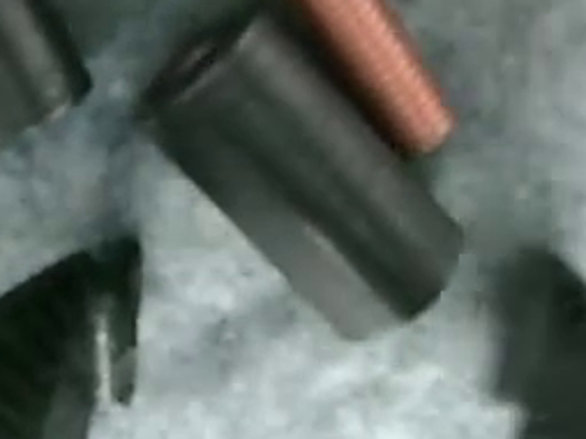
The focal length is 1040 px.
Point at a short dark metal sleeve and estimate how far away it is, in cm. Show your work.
Location: (245, 114)
Edge pixels: (188, 52), (428, 305)
Size in pixels = √((428 − 188)² + (305 − 52)²) = 349 px
True size ≈ 3.6 cm
Depth = focal length × true size / size in pixels = 1040 × 3.6 / 349 = 10.7 cm
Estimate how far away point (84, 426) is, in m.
0.11
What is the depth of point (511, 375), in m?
0.11
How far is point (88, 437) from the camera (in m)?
0.12
